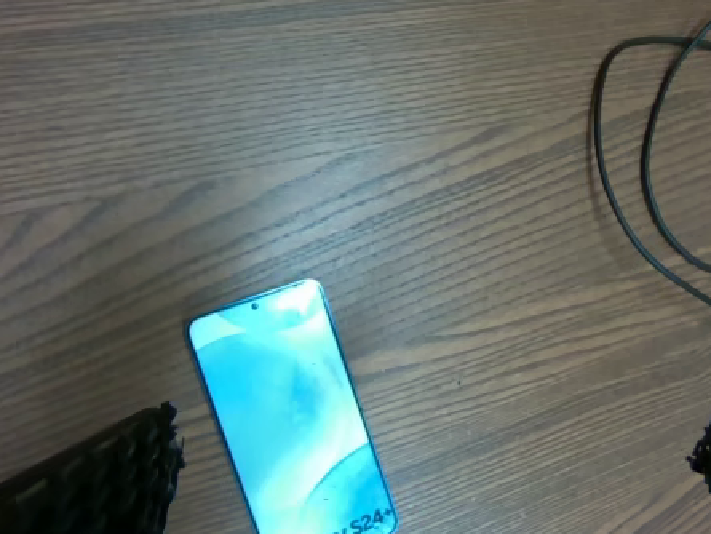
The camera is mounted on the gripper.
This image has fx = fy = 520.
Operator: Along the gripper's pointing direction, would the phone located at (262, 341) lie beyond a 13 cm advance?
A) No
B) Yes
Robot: B)
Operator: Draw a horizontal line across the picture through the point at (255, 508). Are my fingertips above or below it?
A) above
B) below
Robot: A)
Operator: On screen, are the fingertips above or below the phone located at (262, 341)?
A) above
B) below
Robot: B)
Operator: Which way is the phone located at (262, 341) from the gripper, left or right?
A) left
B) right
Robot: A)
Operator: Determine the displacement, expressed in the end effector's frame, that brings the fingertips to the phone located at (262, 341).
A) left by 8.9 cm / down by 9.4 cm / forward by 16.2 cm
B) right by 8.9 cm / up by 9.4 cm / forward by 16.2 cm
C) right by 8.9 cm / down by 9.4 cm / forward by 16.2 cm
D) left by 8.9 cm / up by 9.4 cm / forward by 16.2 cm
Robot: A)
